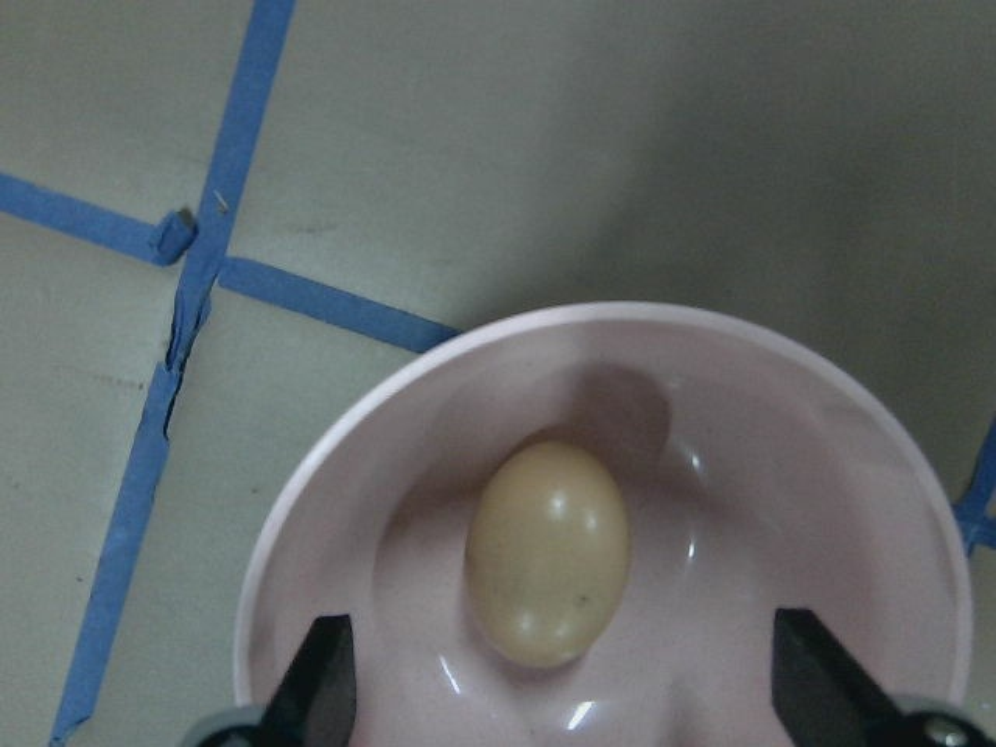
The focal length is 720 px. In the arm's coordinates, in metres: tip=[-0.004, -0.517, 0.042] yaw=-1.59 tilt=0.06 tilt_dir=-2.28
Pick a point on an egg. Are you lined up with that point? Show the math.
Egg: pixel (548, 551)
Spot straight below the gripper: (552, 611)
Offset right in the image: about -0.001 m
Offset up in the image: about 0.014 m
Image right, in the arm's axes = (cos(yaw), sin(yaw)) = (cos(-1.59), sin(-1.59)) = (-0.019, -1.000)
Image up, in the arm's axes = (-sin(yaw), cos(yaw)) = (1.000, -0.019)
Move = offset right * image right + offset up * image up = -0.001 * (-0.019, -1.000) + 0.014 * (1.000, -0.019) = (0.014, 0.001) m
Target = tip + move = (-0.004, -0.517) + (0.014, 0.001) = (0.010, -0.516) m
Distance to move = sqrt(0.014^2 + 0.001^2) = 0.014 m
Lined up (within 0.02 m)? 0.014 < 0.02, so yes
